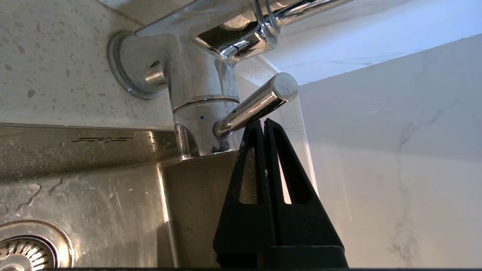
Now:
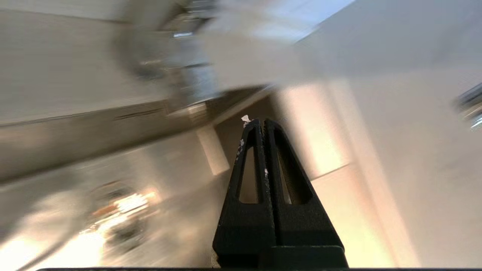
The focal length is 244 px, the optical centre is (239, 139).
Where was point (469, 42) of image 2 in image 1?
[414, 153]
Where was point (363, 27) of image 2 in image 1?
[334, 114]
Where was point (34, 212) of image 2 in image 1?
out of view
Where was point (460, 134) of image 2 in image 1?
[401, 231]
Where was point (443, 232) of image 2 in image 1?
out of view
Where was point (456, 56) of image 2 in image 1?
[405, 162]
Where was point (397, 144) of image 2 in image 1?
[346, 230]
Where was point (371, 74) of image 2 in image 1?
[333, 158]
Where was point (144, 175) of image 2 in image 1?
[59, 222]
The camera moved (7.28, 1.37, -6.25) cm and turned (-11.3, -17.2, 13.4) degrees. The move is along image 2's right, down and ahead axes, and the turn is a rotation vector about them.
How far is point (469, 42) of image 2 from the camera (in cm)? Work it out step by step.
In image 1: (414, 153)
Lens distortion: too large to triangulate
Depth by eye ≈ 40.9 cm
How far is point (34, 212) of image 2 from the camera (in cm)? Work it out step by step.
In image 1: out of view, so can't triangulate
Depth by eye ≈ 35.9 cm
